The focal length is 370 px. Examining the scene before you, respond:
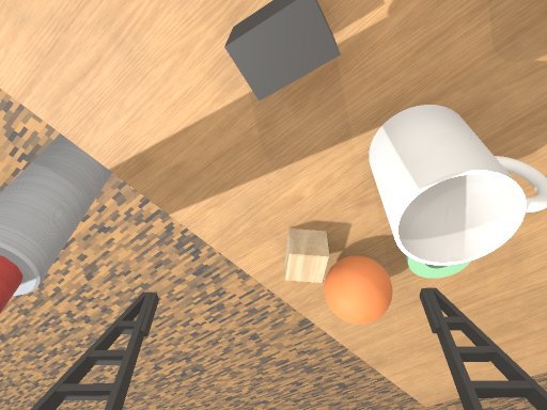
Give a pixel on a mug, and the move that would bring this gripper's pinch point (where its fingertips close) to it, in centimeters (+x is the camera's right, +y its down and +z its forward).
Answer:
(454, 204), offset (13.9, -3.6, 15.0)

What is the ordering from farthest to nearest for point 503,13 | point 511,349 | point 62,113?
point 511,349, point 62,113, point 503,13

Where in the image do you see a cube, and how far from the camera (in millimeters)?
[307,255], 340 millimeters

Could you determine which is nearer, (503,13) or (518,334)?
(503,13)

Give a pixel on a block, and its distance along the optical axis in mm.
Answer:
(281, 44), 216 mm

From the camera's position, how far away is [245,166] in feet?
1.064

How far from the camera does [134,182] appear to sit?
0.338 metres

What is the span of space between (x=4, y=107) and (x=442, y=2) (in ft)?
3.549

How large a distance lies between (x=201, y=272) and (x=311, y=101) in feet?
3.730

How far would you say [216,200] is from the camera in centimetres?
34.9

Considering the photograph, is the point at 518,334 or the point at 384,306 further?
the point at 518,334

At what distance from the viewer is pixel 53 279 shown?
1380 millimetres

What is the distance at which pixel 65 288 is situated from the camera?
55.64 inches

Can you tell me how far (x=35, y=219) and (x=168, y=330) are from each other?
1.287m

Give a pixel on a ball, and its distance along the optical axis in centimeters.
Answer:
(358, 289), 34.0 centimeters

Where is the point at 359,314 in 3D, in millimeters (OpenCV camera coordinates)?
(79, 101, 343)

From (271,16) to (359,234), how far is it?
9.01 inches

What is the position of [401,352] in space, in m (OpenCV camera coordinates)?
(0.172, 0.200, 0.504)

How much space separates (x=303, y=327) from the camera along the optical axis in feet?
5.026

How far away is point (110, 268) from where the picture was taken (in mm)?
1336

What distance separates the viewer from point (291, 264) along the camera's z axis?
347 millimetres
